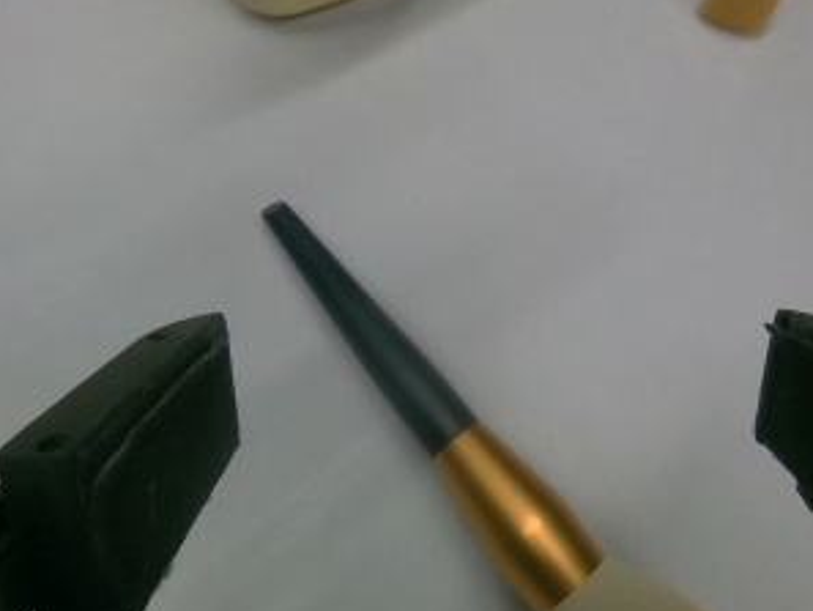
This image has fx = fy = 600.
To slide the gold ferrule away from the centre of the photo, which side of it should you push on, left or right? Left.
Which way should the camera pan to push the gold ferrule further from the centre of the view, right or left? Left.
